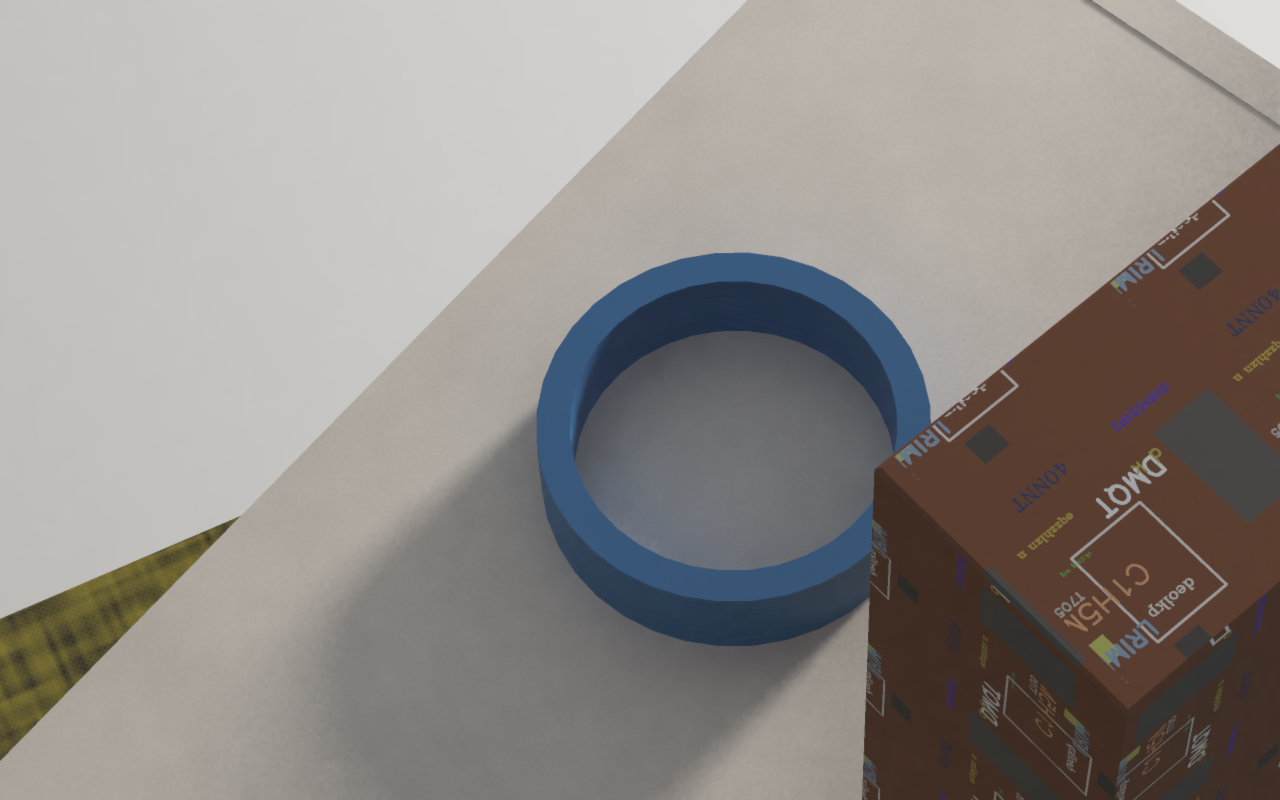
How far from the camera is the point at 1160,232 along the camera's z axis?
3.479ft

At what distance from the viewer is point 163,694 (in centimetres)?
101.0

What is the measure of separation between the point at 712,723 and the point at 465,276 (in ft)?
4.182

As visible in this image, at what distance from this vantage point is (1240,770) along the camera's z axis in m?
0.862

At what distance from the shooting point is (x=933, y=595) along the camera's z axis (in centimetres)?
81.9

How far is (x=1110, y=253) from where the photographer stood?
1.058 meters

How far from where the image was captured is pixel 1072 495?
0.797 metres

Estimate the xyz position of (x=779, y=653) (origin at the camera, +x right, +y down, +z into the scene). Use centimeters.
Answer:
(3.2, 5.9, 101.0)

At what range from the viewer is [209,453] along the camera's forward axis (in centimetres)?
222.0

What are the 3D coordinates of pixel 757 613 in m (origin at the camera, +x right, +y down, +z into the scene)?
(0.027, 0.049, 0.996)

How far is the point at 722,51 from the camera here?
3.572 feet

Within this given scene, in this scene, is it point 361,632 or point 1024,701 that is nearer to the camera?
point 1024,701

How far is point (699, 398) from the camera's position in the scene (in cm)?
104.2

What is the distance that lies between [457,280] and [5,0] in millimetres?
305

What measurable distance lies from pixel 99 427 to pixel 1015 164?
1218mm

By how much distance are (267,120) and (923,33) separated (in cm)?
125.5

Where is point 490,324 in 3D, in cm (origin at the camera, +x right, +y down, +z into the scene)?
(-3.6, -1.8, 105.4)

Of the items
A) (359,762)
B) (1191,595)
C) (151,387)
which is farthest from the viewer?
(151,387)

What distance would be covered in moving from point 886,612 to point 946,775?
5.0 cm

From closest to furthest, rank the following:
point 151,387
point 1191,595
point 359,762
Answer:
point 1191,595 < point 359,762 < point 151,387

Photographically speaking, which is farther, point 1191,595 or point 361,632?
point 361,632

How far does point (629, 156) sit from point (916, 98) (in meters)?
0.073

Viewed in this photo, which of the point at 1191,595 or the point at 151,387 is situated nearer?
the point at 1191,595
